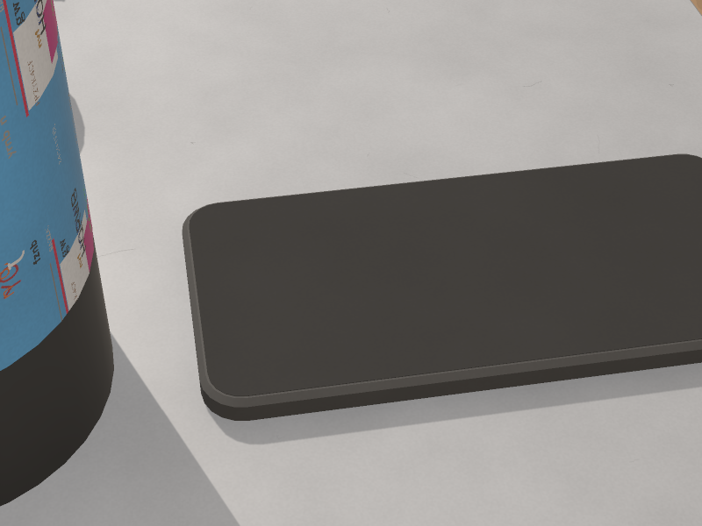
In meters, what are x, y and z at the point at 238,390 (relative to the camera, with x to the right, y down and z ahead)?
(-0.026, 0.030, 0.301)

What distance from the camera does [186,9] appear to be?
17.12 inches

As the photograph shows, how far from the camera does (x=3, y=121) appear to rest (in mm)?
232

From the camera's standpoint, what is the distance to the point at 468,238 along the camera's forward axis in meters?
0.340

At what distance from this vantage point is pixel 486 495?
290 mm

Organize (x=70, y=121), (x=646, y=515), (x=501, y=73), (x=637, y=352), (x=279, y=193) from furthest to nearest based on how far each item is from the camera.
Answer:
1. (x=501, y=73)
2. (x=279, y=193)
3. (x=637, y=352)
4. (x=646, y=515)
5. (x=70, y=121)

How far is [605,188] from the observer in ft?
1.167

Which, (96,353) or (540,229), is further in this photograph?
(540,229)

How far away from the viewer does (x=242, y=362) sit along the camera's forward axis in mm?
308

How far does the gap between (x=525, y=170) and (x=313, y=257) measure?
0.227 ft

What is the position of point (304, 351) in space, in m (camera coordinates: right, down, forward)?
(-0.011, 0.021, 0.310)

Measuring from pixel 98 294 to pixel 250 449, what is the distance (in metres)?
0.050

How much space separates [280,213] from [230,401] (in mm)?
66

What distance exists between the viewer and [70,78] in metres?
0.405

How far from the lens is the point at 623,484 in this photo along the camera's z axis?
293 millimetres

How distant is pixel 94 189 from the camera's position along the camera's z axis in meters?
0.366

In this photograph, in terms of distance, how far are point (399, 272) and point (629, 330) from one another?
60 millimetres

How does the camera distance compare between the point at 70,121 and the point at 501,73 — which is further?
the point at 501,73

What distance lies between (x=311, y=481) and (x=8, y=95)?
0.373 feet

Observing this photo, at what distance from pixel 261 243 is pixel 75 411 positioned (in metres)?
0.072

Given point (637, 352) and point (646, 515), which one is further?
point (637, 352)

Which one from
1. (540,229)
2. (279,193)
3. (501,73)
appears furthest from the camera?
(501,73)

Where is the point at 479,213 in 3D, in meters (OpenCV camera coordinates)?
(0.035, -0.013, 0.348)
